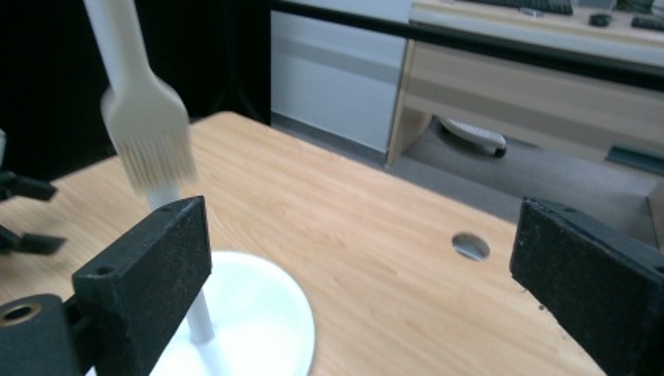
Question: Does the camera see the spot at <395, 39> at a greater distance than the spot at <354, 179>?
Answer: Yes

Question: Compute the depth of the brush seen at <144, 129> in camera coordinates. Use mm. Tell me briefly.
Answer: Looking through the camera, the brush seen at <144, 129> is about 178 millimeters away.

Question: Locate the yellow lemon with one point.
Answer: I can't answer that: there isn't a yellow lemon in the photo.

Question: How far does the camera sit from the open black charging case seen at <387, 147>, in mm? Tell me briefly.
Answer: I don't see any open black charging case in this image.

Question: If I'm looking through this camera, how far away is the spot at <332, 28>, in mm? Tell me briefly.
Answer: From where the picture was taken, the spot at <332, 28> is about 1577 millimeters away.

